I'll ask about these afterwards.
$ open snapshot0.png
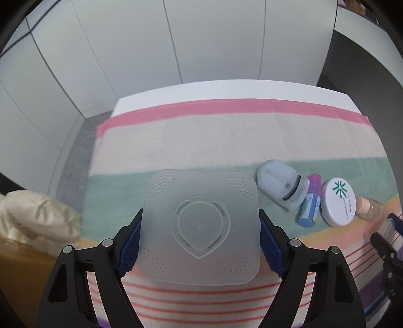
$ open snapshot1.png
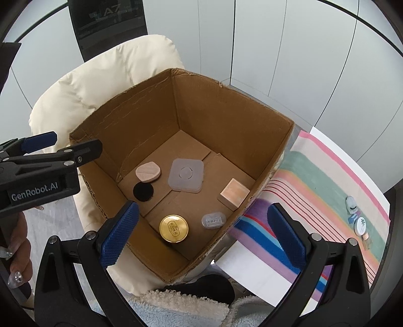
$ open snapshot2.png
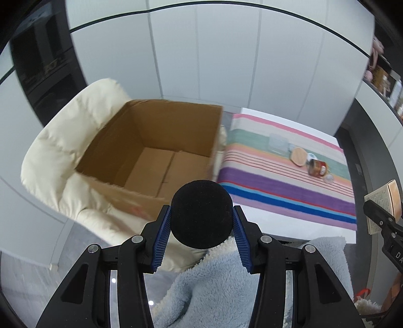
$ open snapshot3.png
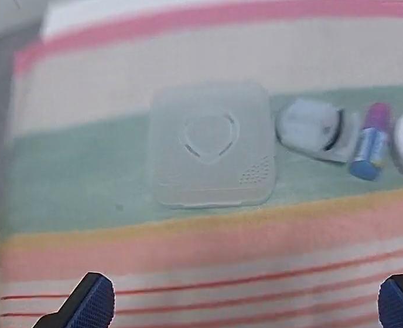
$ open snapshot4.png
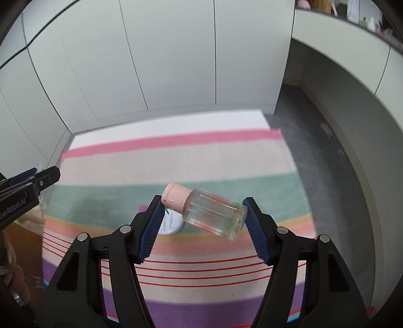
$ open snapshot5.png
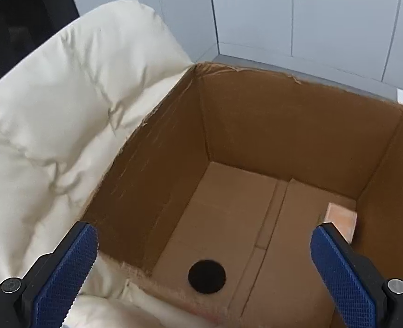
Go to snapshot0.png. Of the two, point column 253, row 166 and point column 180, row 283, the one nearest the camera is point column 180, row 283.
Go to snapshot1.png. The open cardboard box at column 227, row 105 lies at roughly 0.292 meters from the camera.
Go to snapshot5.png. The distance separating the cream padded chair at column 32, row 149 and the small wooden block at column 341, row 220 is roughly 0.453 meters.
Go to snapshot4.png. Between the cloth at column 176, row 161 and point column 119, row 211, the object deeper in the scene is the cloth at column 176, row 161.
